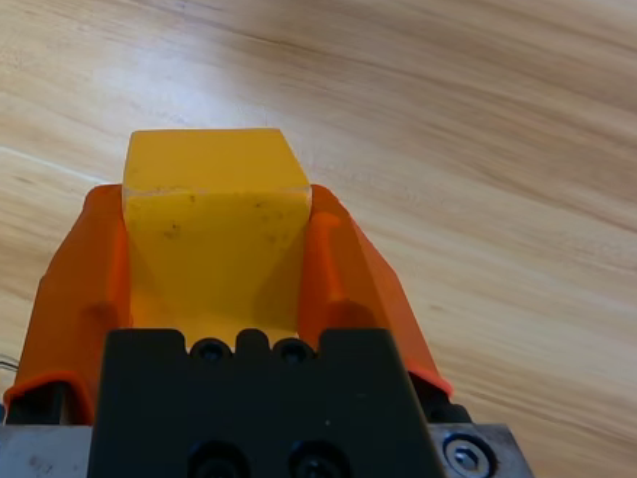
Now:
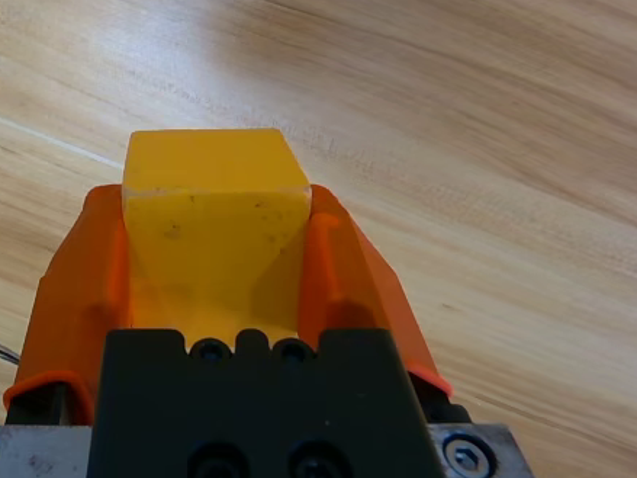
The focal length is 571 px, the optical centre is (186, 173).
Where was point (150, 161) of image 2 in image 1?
moved
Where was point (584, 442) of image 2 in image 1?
[581, 434]
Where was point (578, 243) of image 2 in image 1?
[550, 239]
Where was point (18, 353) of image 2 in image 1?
hidden
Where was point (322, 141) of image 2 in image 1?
[306, 157]
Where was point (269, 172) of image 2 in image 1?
moved
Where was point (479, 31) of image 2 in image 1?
[437, 50]
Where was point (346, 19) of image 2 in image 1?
[317, 47]
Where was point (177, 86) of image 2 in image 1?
[172, 115]
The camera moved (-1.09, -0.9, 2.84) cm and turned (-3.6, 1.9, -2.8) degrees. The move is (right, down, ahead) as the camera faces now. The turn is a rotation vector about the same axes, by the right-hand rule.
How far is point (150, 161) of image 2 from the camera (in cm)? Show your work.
Same point in image 1: it moved, so can't triangulate
Estimated depth ≈ 13.8 cm
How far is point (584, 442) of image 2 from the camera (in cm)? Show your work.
Same point in image 1: (581, 434)
Lens distortion: small
Without the rotation = (581, 434) rotated by (3.6, -1.9, 2.8) degrees = (532, 404)
Parallax in x = 532 - 584 = -52 px
Pixels from centre = 532 - 186 = 346 px
Depth = (focal length * move right - pixels from centre * move ahead) / parallax = (571 * (-1.09) - 346 * 2.84) / (-52) = (-622.39 - 982.64) / (-52) = -1605.03 / (-52) = 30.9 cm
